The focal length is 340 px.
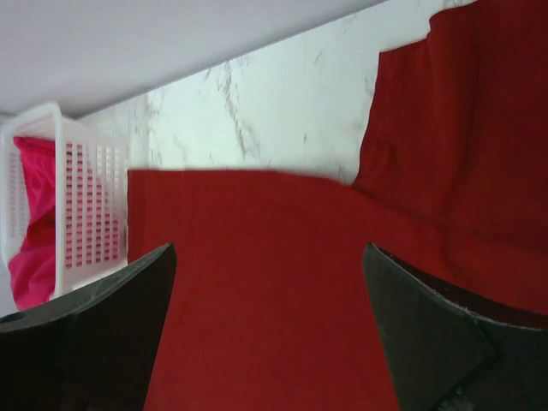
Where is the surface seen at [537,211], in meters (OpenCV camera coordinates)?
(0.146, 0.003, 0.183)

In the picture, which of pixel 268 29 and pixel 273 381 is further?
pixel 273 381

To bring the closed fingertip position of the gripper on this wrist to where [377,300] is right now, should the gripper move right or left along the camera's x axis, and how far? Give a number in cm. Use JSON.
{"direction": "right", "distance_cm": 4.3}

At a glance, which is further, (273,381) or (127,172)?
(127,172)

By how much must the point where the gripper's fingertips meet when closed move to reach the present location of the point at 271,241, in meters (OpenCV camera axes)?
(0.001, 0.013, 0.164)

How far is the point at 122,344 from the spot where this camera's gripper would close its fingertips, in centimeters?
6.9

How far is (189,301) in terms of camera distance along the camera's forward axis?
0.404 metres

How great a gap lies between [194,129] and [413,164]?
0.852 ft

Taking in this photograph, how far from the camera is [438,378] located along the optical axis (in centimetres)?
8.3

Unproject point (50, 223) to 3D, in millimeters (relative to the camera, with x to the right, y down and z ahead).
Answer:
(-357, 27, 535)

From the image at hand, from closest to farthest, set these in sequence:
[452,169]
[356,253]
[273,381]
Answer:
[452,169] → [356,253] → [273,381]

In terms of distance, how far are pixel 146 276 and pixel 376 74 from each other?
21.4 cm

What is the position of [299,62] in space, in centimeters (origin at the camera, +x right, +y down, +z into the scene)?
(2.3, -12.6, 29.1)

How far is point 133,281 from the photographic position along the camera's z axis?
0.105 meters

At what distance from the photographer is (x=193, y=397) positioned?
40.7 centimetres

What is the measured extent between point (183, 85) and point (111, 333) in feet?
1.220

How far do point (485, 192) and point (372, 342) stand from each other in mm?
132

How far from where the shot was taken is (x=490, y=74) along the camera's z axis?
19.5 cm

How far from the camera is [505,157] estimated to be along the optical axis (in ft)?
0.630

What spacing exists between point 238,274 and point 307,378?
0.117 metres

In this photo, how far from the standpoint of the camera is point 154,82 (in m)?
0.440

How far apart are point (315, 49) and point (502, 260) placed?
0.210 meters

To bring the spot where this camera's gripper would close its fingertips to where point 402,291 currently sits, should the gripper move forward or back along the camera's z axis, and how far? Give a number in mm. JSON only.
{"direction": "back", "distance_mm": 43}

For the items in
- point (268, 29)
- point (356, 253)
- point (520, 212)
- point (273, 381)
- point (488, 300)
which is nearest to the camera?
point (488, 300)

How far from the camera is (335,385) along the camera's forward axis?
0.273 metres

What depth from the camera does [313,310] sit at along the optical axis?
0.284m
